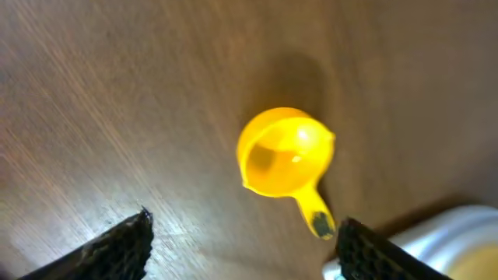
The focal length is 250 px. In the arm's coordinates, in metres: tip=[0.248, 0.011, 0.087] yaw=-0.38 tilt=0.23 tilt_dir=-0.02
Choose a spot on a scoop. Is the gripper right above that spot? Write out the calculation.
Scoop: at (287, 152)
Spot straight below the gripper: (218, 135)
Error right in the picture: about 0.053 m
Error up in the picture: about -0.015 m
Picture right, in the arm's axes = (cos(yaw), sin(yaw)) = (cos(-0.38), sin(-0.38)) = (0.929, -0.371)
Picture up, in the arm's axes = (-sin(yaw), cos(yaw)) = (0.371, 0.929)
Move = error right * picture right + error up * picture up = 0.053 * (0.929, -0.371) + (-0.015) * (0.371, 0.929) = (0.044, -0.034) m
New position = tip + move = (0.248, 0.011) + (0.044, -0.034) = (0.292, -0.023) m
Distance to move = sqrt(0.044^2 + (-0.034)^2) = 0.056 m
Lined up (within 0.02 m)? 0.056 >= 0.02, so no
